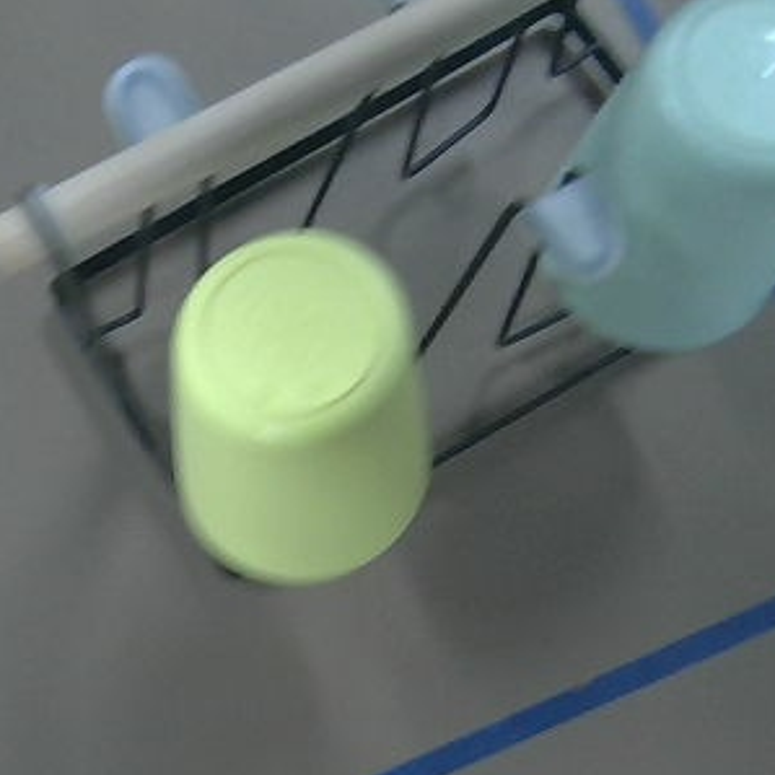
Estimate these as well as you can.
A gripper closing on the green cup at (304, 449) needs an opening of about 6.4 centimetres.
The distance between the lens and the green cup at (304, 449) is 29.0 centimetres.
